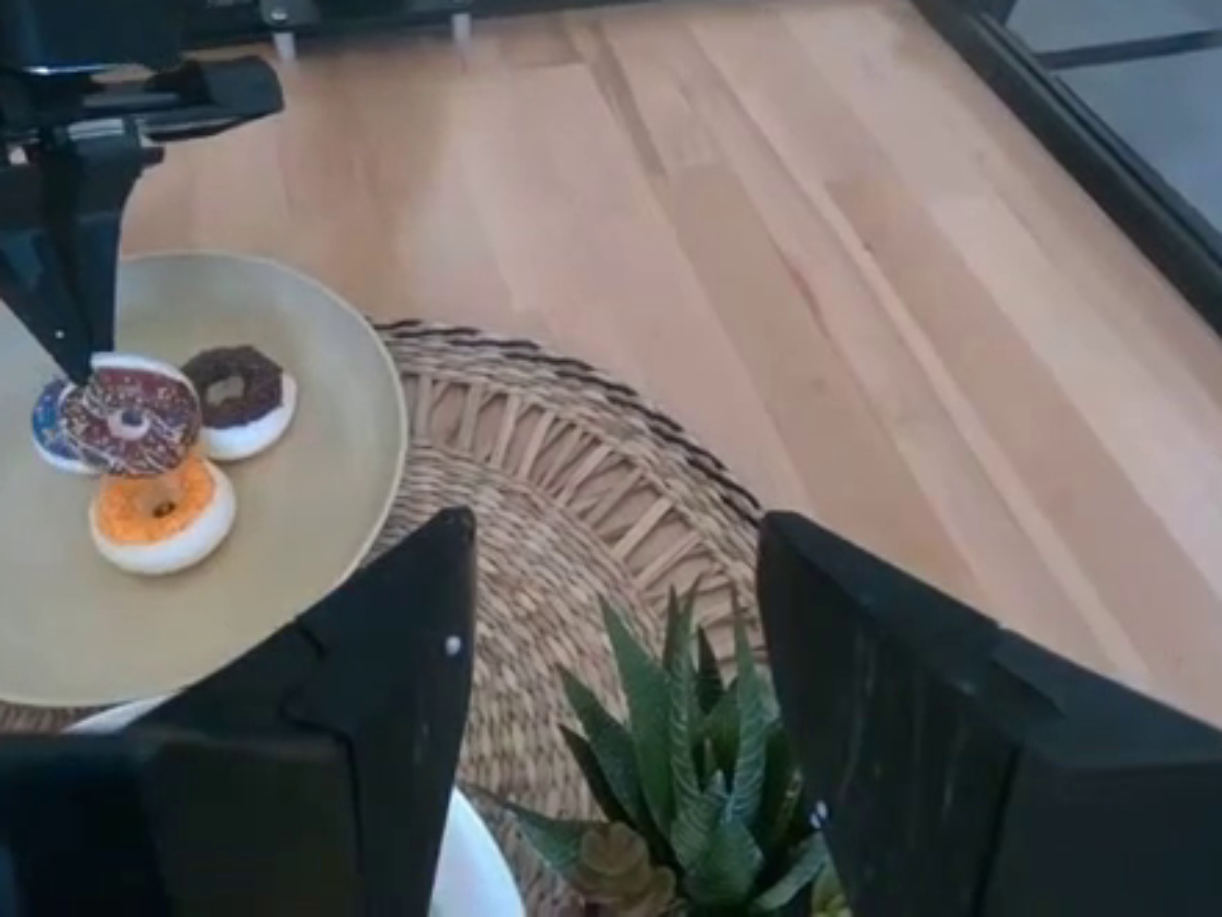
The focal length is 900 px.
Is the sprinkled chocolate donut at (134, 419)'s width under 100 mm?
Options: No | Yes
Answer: Yes
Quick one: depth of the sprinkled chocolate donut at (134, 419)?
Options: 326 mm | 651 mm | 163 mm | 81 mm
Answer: 326 mm
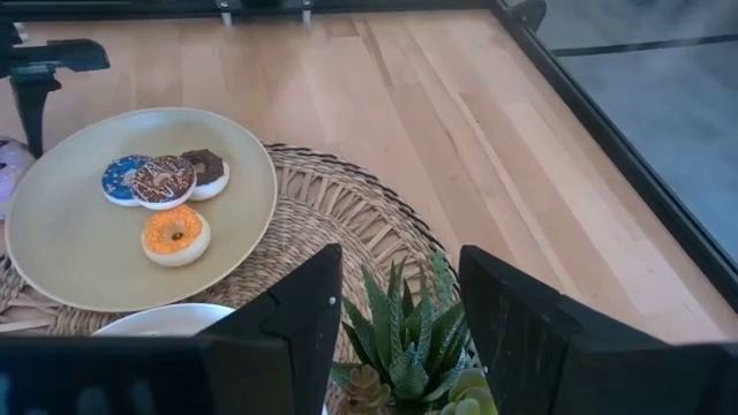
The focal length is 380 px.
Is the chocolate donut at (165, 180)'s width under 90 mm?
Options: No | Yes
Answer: Yes
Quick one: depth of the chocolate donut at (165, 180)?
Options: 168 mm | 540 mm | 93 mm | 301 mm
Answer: 301 mm
